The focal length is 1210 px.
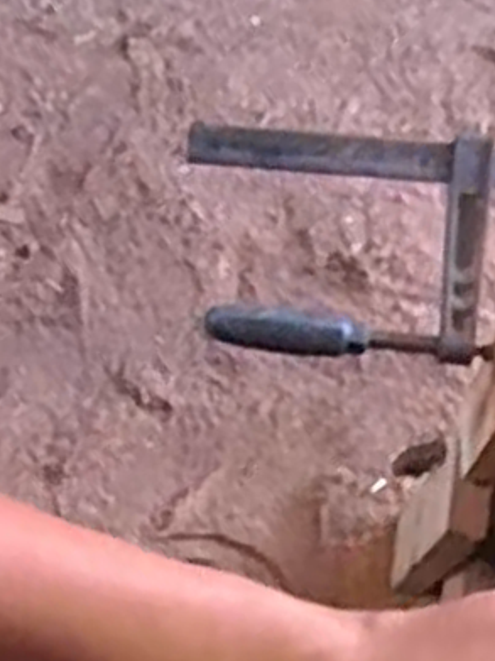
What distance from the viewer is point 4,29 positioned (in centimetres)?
177.0

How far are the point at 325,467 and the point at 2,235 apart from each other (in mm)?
535

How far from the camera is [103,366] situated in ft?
5.11

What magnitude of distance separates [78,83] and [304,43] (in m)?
0.33

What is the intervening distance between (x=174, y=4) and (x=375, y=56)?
0.30 meters

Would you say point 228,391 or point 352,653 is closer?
point 352,653

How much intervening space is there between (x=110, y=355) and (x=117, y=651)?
45.35 inches

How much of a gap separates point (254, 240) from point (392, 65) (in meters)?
0.34

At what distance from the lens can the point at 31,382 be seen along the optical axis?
1554 millimetres

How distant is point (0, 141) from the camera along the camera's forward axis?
1.69 metres

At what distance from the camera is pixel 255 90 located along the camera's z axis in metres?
1.71

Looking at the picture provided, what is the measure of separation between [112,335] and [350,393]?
317 millimetres

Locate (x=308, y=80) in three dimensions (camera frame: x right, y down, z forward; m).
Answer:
(0.087, -0.354, 1.711)

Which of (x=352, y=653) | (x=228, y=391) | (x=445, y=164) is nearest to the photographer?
(x=352, y=653)

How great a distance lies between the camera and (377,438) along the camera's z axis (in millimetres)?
1500

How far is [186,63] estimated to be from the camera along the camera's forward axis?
67.95 inches

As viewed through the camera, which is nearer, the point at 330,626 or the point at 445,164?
the point at 330,626

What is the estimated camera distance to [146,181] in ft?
5.41

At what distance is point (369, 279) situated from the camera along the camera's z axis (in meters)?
1.59

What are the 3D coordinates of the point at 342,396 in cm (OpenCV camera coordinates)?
(12.0, 8.3, 151.7)

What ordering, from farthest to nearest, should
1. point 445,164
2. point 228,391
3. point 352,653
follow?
point 228,391
point 445,164
point 352,653

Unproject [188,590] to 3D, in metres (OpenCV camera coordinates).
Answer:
(-0.020, 0.091, 0.421)

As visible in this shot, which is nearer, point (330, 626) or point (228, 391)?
point (330, 626)
